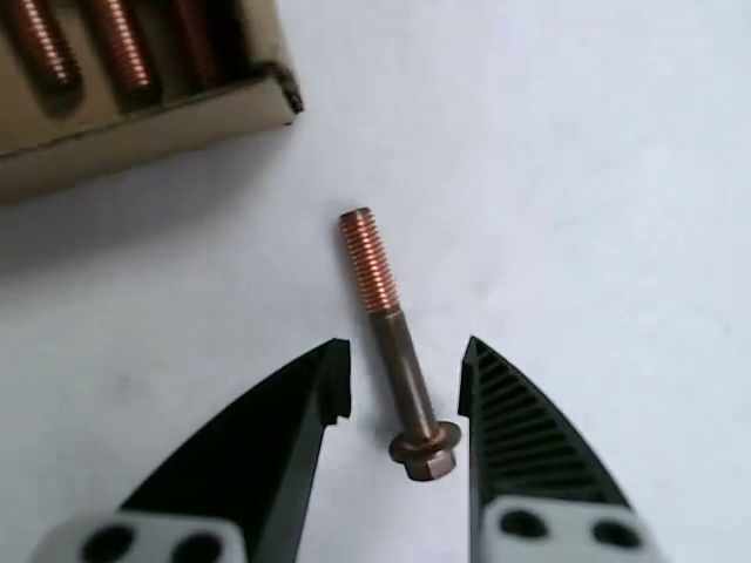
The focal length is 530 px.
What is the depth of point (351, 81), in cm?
14.3
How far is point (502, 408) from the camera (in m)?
0.109
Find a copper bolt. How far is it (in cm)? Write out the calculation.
Position in the image: (393, 341)
Opposite edges: (375, 219), (433, 480)
Apparent size = √((433 − 375)² + (480 − 219)²) = 267 px
Real size ≈ 7.4 cm
Depth = focal length × real size / apparent size = 530 × 7.4 / 267 = 14.7 cm
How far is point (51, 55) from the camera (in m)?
0.130
